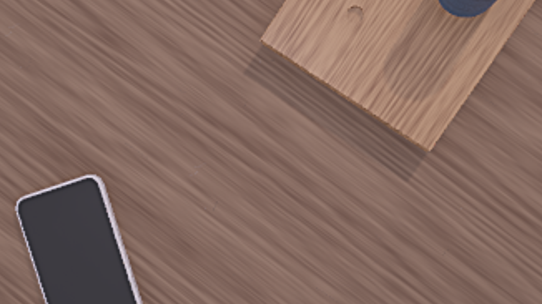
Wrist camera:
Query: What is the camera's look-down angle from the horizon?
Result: Approx. 85 deg.
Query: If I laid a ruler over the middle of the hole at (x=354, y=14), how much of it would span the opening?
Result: Approx. 0.013 m.
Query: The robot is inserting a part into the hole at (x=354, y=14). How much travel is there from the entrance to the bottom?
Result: Approx. 0.004 m.
